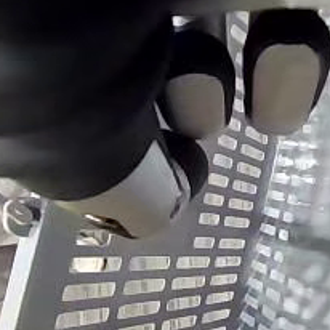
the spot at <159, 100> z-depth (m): 0.11
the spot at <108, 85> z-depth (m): 0.06
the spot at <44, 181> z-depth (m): 0.08
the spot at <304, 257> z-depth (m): 0.33
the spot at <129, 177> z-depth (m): 0.09
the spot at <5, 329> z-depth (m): 0.23
